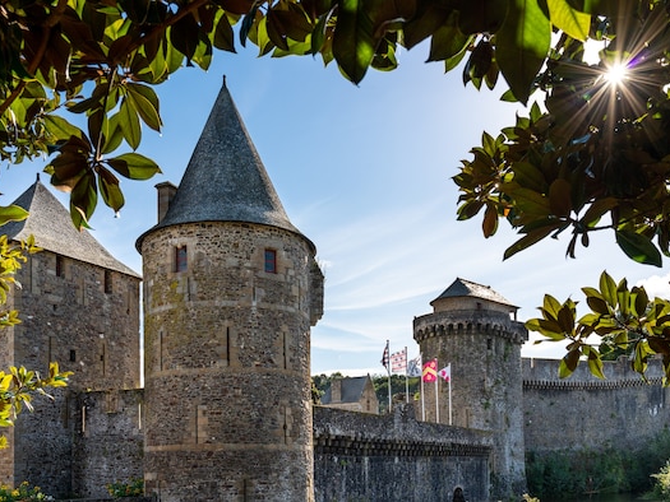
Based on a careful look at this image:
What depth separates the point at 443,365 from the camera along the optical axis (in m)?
36.9

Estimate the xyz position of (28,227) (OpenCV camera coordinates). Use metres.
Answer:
(-8.03, -0.62, 21.67)

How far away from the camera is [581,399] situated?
46.5 metres

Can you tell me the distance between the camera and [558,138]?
2352mm

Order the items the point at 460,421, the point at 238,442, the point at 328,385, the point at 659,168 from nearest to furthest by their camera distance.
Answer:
the point at 659,168 < the point at 238,442 < the point at 460,421 < the point at 328,385

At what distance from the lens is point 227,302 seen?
17.9m

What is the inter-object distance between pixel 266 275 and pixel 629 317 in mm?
15339

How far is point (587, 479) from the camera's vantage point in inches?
1724

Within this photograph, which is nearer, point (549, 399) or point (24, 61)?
point (24, 61)

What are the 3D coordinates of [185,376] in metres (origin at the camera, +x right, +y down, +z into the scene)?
(-3.19, 2.69, 17.68)

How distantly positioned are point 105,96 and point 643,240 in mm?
1419

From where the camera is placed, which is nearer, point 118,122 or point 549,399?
point 118,122

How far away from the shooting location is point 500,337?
37.4m

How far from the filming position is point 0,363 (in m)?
20.6

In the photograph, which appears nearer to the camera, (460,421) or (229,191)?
(229,191)

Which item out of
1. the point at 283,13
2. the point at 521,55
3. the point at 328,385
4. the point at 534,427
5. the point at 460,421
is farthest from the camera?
the point at 328,385

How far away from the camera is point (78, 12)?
2.12 m

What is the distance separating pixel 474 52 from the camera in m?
2.32

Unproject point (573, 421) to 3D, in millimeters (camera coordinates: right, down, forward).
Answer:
(13169, 9403, 45739)

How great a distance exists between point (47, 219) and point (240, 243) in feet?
25.4

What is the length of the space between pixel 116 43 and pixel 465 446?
32331mm

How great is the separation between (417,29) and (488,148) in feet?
7.14

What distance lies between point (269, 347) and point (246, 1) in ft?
54.1
